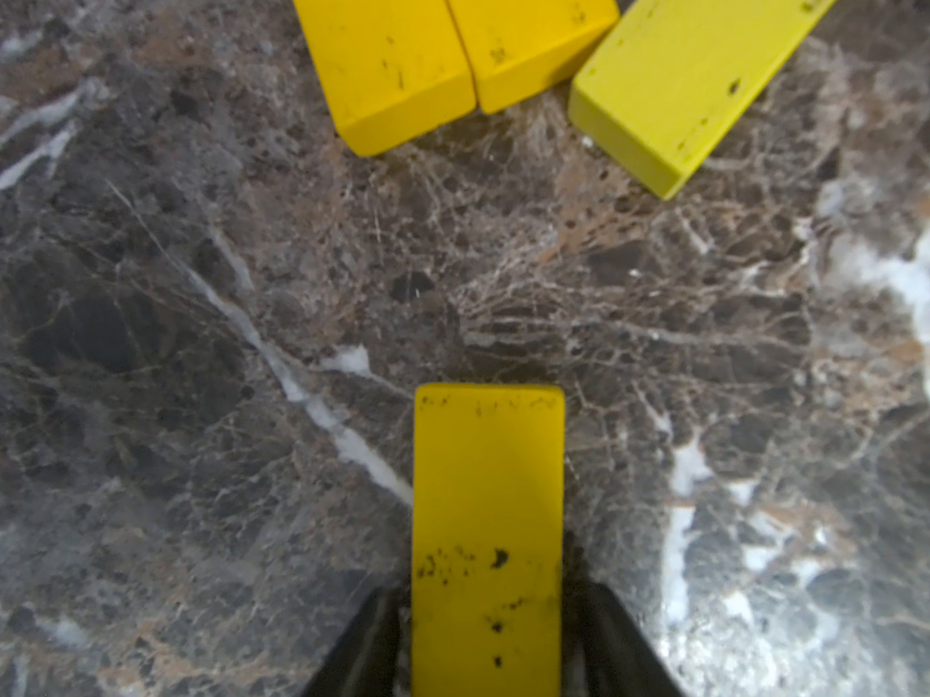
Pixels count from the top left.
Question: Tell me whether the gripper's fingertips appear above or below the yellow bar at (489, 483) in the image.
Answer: Below

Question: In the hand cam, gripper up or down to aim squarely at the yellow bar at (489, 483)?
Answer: Up

